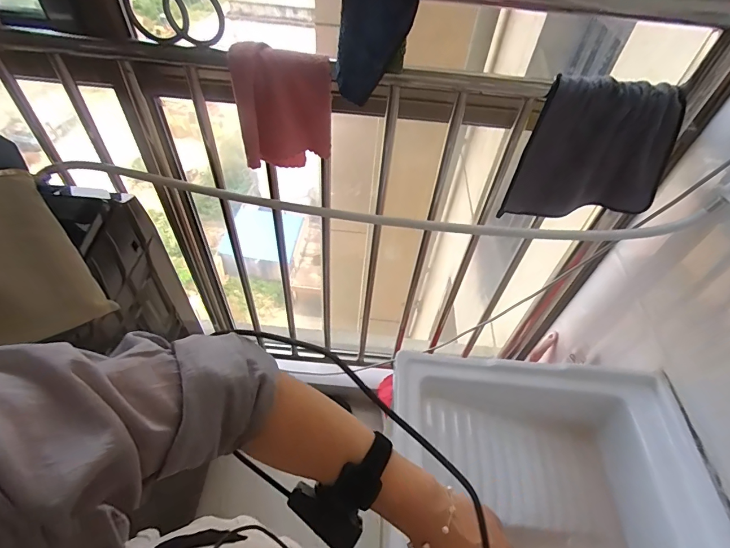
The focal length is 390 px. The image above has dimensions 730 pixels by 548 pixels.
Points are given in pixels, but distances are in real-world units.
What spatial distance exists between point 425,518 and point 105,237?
29.45 inches

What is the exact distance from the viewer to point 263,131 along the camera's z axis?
2.253 feet

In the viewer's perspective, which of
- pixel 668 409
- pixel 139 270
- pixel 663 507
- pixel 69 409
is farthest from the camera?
pixel 139 270

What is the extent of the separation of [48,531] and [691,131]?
0.976m

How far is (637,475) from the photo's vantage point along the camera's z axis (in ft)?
2.221

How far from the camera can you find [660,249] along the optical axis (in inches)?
36.00

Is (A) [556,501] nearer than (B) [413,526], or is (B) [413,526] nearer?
(B) [413,526]

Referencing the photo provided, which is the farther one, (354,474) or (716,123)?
(716,123)

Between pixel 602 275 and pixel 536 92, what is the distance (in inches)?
24.90

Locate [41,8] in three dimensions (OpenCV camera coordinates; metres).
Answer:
(-0.591, -0.486, 0.717)

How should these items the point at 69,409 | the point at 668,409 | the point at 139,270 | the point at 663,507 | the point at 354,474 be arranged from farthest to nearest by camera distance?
the point at 139,270 → the point at 668,409 → the point at 663,507 → the point at 354,474 → the point at 69,409

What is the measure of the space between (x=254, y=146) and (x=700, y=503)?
927 mm

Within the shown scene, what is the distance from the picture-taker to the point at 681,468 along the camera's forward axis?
2.091ft

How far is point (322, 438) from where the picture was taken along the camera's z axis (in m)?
0.348

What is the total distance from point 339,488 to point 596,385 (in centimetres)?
60.5

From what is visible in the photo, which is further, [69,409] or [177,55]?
[177,55]

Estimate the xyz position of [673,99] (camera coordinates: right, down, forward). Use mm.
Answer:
(490, -276, 624)

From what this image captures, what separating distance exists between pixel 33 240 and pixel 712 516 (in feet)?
3.513

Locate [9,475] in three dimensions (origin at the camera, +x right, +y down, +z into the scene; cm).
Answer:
(-15.4, 8.8, 17.1)

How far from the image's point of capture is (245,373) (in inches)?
11.74

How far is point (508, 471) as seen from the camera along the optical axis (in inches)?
29.22

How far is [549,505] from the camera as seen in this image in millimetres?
717

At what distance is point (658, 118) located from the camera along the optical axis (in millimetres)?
643
